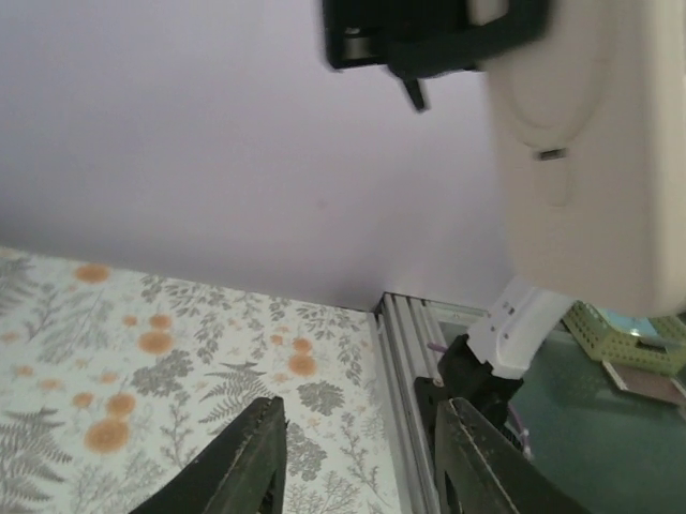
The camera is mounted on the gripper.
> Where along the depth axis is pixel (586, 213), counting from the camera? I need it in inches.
About 5.0 in.
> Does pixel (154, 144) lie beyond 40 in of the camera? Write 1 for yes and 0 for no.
0
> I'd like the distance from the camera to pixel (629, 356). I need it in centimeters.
Its depth is about 83.0 cm.
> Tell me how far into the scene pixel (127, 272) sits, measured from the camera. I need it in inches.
28.1 in from the camera.
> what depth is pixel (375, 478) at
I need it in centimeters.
The camera is 52.8 cm from pixel (375, 478).
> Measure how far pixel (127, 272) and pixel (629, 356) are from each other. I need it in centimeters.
My estimate is 87.6 cm.
